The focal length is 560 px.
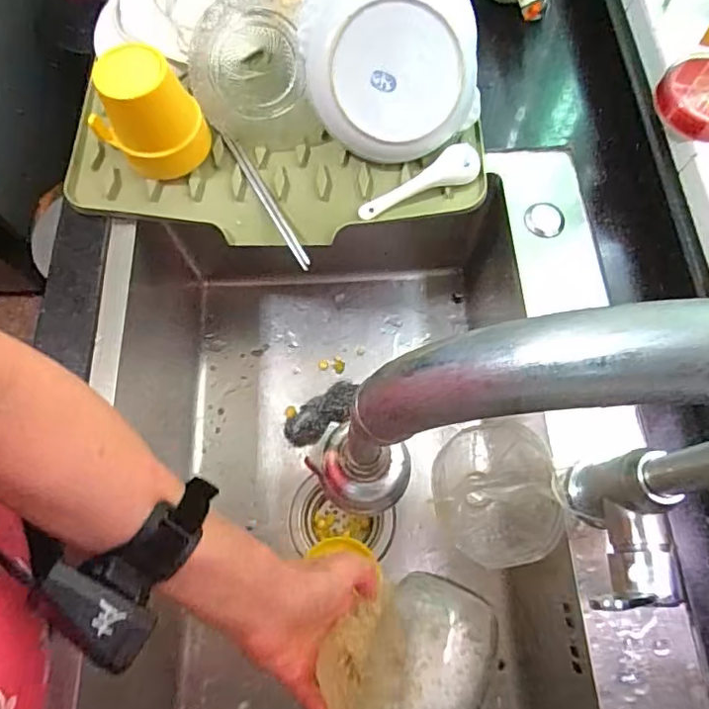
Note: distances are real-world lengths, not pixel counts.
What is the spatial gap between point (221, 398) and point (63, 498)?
0.342 m

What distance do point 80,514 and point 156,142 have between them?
317 millimetres

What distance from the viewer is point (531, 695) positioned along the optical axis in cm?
56.4

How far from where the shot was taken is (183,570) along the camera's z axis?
0.364 metres

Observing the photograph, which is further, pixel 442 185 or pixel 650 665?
pixel 442 185

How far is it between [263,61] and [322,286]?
10.37 inches

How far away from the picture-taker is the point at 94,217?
0.527 m

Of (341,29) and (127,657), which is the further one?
(341,29)

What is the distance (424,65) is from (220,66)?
206 mm

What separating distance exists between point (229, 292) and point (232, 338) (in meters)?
0.060

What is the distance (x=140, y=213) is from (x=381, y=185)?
23.0 centimetres

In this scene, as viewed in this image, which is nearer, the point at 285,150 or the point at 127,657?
the point at 127,657

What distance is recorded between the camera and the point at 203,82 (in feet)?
1.706

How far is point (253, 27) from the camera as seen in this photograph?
49.1 centimetres

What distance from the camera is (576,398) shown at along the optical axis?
0.441 feet

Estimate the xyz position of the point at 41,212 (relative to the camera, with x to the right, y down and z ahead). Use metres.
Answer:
(-0.633, -0.291, 1.132)

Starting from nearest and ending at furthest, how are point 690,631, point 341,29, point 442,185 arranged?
1. point 690,631
2. point 341,29
3. point 442,185

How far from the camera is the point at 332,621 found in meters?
0.453

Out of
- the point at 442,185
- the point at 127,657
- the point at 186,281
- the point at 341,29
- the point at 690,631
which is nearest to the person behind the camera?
the point at 127,657

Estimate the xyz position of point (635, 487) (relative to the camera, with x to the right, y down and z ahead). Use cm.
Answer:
(17.9, 8.3, 36.2)

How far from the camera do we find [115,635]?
339 millimetres

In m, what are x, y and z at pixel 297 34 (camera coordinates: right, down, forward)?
(-0.051, -0.285, 0.475)

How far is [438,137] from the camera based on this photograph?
0.506 m
